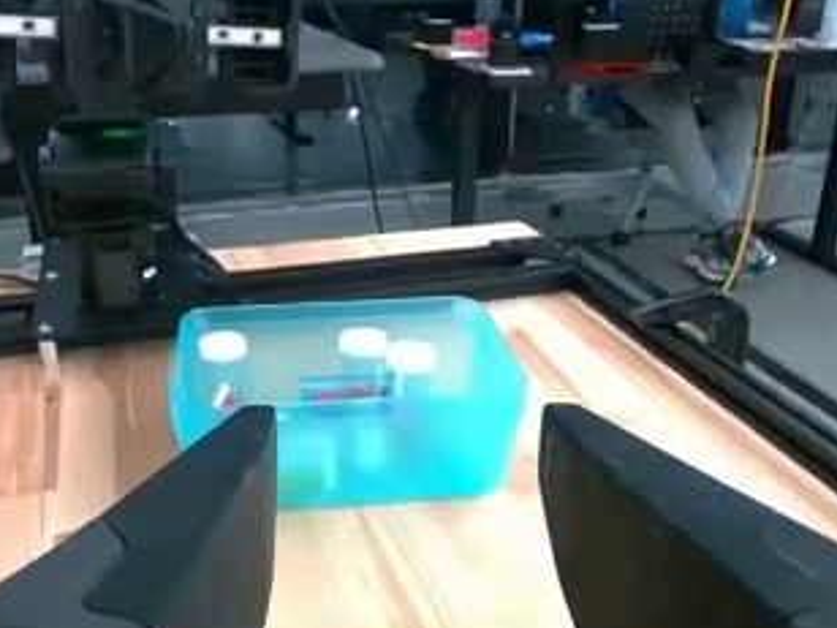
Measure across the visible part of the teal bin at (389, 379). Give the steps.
Actual size: about 17.6 cm
Edge pixels: (172, 411), (525, 396)
Size in pixels = sqrt((525 - 172)^2 + (411 - 396)^2) = 353 px
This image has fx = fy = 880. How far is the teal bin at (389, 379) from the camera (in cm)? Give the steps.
Depth = focal length * actual size / size in pixels = 880 * 17.6 / 353 = 43.9 cm
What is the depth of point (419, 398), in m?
0.438
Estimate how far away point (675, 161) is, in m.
3.050
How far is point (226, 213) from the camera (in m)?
3.513
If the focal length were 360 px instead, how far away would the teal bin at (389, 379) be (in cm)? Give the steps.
Depth = focal length * actual size / size in pixels = 360 * 17.6 / 353 = 17.9 cm
